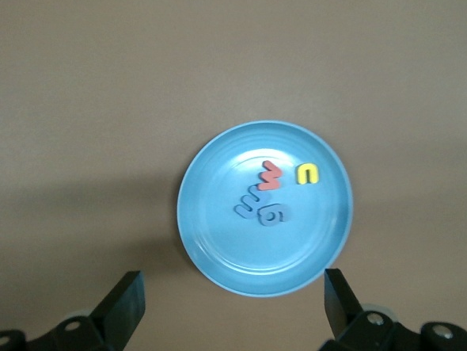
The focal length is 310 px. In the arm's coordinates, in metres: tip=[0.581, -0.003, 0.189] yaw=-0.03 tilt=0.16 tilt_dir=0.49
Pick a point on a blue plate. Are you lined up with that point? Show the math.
Blue plate: pixel (263, 234)
Going straight down, the gripper lands at: (220, 208)
Gap right in the image ≈ 0.049 m
Gap up in the image ≈ -0.032 m
Image right, in the arm's axes = (cos(yaw), sin(yaw)) = (cos(-0.03), sin(-0.03)) = (1.000, -0.030)
Image up, in the arm's axes = (-sin(yaw), cos(yaw)) = (0.030, 1.000)
Move = gap right · image right + gap up · image up = 0.049 · (1.000, -0.030) + (-0.032) · (0.030, 1.000) = (0.048, -0.033) m
New position = tip + move = (0.581, -0.003) + (0.048, -0.033) = (0.629, -0.036) m
Length of the move = √(0.048² + (-0.033)²) = 0.058 m
Lined up (within 0.02 m)? 0.058 ≥ 0.02, so no
